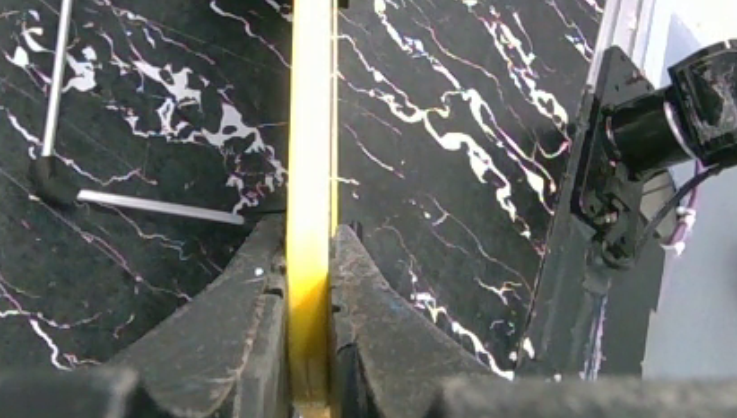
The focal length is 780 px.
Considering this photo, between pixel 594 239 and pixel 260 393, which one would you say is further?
pixel 594 239

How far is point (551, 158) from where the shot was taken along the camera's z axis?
0.60 meters

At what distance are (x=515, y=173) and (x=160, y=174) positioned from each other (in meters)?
0.28

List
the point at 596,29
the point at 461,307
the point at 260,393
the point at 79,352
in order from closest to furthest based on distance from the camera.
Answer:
1. the point at 260,393
2. the point at 79,352
3. the point at 461,307
4. the point at 596,29

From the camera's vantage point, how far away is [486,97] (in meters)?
0.56

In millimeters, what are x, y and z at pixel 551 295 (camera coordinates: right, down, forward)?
(125, 58, 549)

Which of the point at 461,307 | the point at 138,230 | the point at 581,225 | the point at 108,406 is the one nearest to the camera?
the point at 108,406

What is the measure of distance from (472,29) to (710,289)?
1.079 feet

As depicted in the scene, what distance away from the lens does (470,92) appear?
0.55 m

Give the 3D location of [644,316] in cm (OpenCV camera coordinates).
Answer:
(21.2, 8.2, 62.2)

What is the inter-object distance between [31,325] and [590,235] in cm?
42.1

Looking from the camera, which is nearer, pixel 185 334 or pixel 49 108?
pixel 185 334

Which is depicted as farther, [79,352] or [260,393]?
[79,352]

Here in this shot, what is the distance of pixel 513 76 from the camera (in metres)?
0.60

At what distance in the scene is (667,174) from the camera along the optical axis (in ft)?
2.27

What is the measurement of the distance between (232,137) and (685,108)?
36.7 centimetres

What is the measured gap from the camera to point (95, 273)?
337 mm

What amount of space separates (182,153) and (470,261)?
20.9 centimetres

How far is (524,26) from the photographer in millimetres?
628

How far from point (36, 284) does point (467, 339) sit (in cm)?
26.1

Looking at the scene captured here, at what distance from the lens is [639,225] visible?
0.64m

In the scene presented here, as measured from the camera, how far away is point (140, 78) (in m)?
0.38

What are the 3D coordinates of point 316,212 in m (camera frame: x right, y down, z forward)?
(-0.008, 0.000, 0.119)
